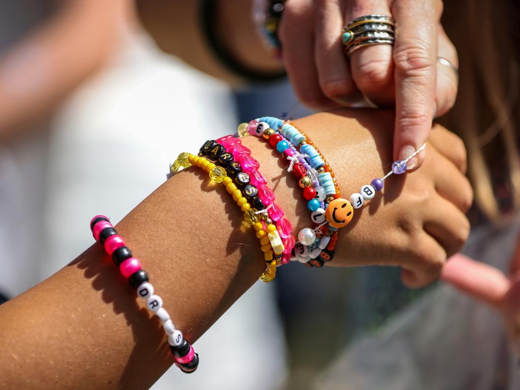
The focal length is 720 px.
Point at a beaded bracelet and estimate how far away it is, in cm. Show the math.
Pixel: (143, 290)
Endpoints: (95, 217), (195, 369)
Apparent size = √((195 − 95)² + (369 − 217)²) = 182 px
Physical size ≈ 6.6 cm
Distance = focal length × physical size ÷ apparent size = 720 × 6.6 ÷ 182 = 26.1 cm
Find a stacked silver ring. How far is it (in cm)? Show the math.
Pixel: (368, 32)
Endpoints: (341, 40), (394, 24)
Apparent size = √((394 − 341)² + (40 − 24)²) = 55 px
Physical size ≈ 2.3 cm
Distance = focal length × physical size ÷ apparent size = 720 × 2.3 ÷ 55 = 30.1 cm
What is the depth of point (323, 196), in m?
0.284
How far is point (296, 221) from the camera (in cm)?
28.6
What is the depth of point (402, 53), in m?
0.294
